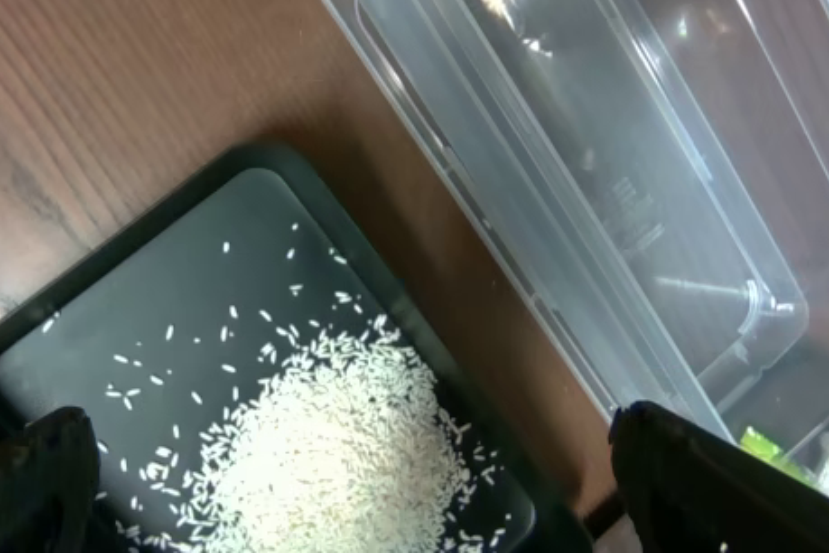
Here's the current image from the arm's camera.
In this wrist-cam shot, is the black tray located at x=257, y=203 right of the fingers? (Y/N)
Answer: N
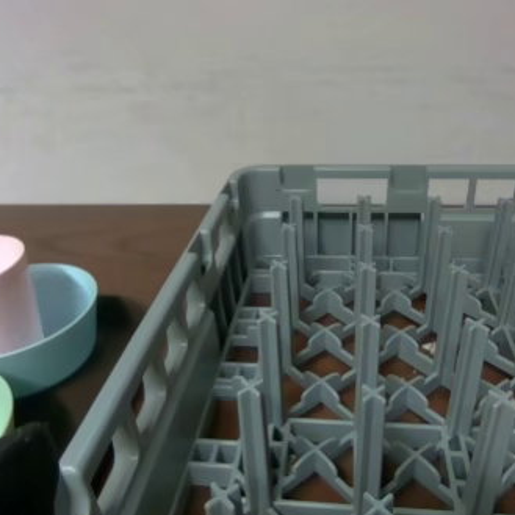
In this wrist-cam shot, is the small light-blue bowl located at x=35, y=367 right of the fingers? (Y/N)
Answer: N
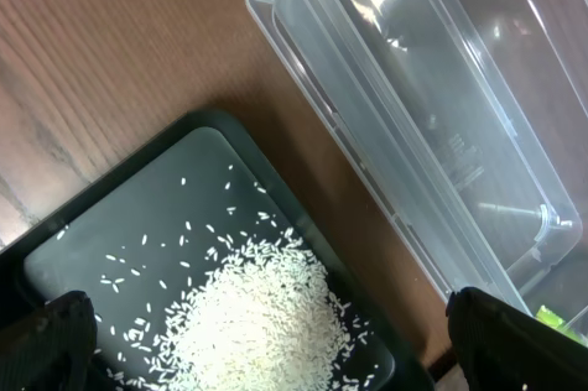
In this wrist-cam shot, is the black tray located at x=22, y=279 right of the fingers? (Y/N)
Answer: N
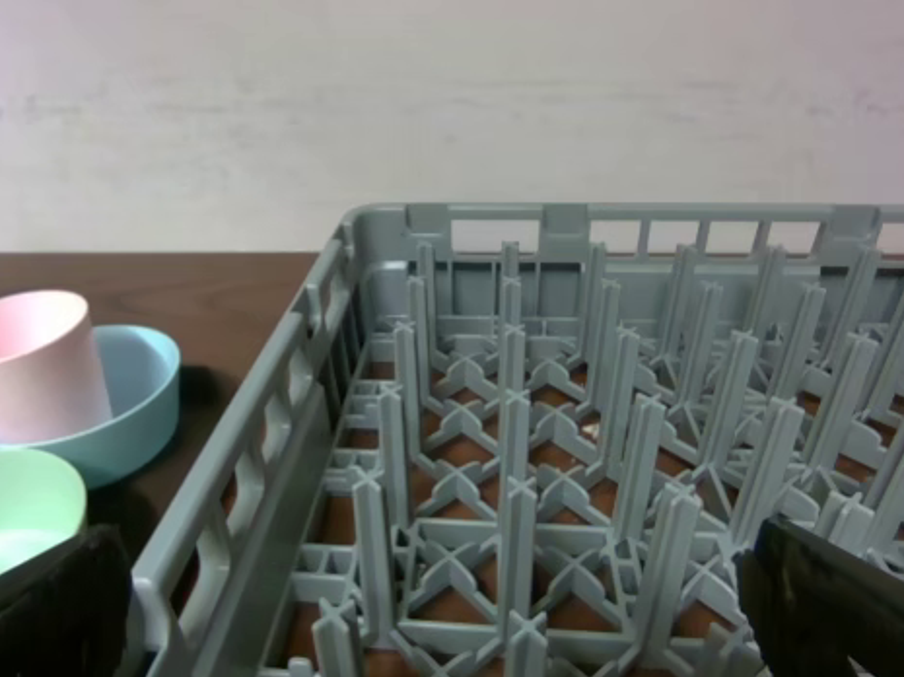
In this wrist-cam shot, is the small light-blue bowl located at x=117, y=446 right of the fingers? (Y/N)
Answer: N
